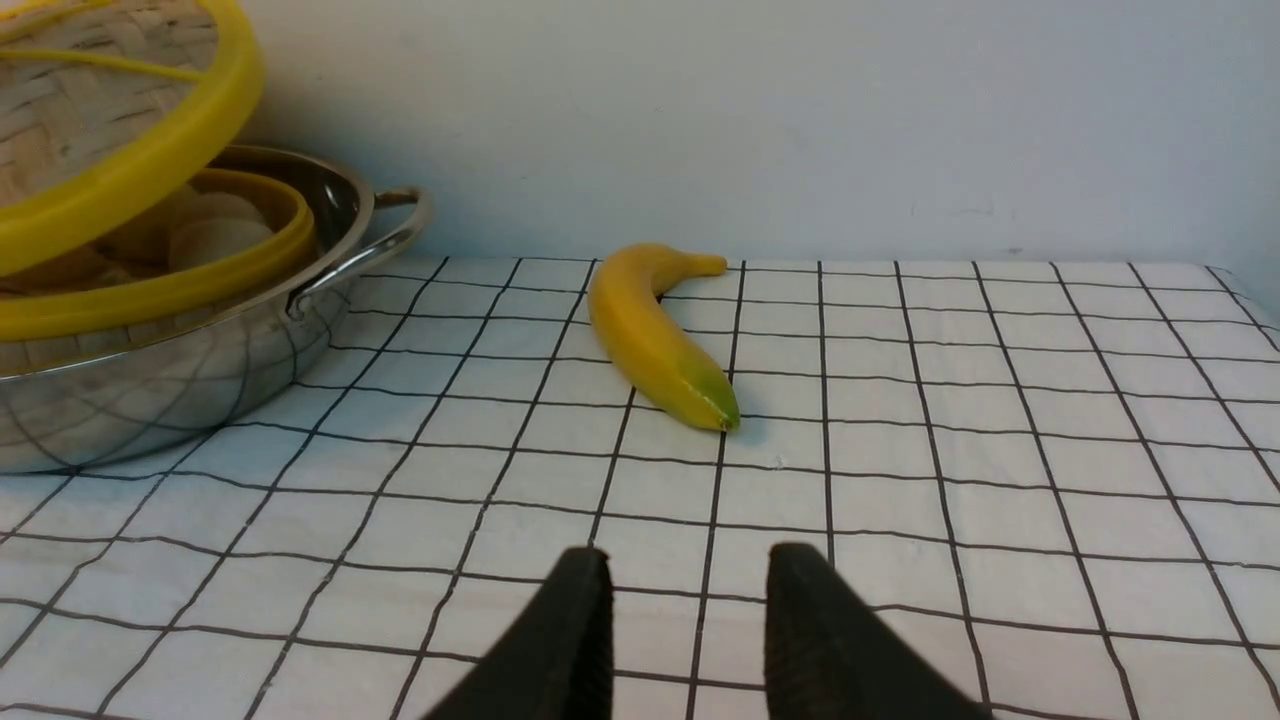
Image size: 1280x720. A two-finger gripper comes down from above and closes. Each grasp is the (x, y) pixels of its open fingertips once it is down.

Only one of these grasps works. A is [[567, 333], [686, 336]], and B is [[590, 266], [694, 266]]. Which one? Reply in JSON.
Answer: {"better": "A", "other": "slips"}

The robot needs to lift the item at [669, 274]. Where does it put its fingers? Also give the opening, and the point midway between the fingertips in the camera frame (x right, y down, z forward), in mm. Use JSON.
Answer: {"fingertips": [[553, 320], [691, 314]], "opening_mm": 79, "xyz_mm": [-21, -34, 517]}

